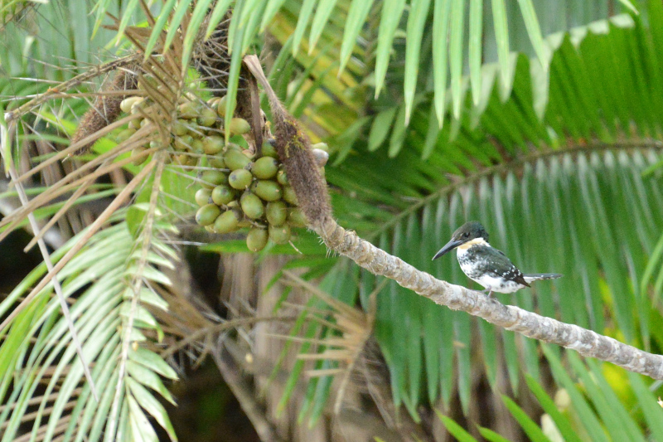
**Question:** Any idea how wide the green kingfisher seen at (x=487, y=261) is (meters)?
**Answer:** 0.059 m wide.

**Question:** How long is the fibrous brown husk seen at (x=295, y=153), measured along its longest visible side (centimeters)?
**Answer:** Maybe 20.1 cm.

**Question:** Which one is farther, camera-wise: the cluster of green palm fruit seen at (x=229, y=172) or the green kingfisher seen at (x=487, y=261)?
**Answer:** The green kingfisher is the farther one.

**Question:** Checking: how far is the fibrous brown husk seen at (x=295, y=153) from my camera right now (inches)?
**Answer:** Roughly 41.6 in.

